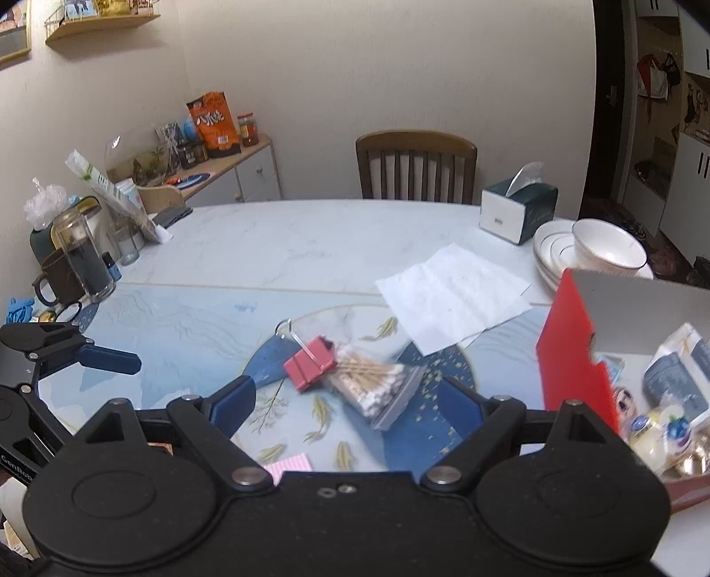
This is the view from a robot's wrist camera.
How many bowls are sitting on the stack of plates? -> There is one bowl on the plates.
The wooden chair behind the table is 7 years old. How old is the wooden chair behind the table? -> 7 years old.
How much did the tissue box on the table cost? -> Can't tell from the photo.
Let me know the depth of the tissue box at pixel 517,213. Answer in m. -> About 0.461 meters.
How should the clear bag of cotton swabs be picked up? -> Gently, keeping its opening closed.
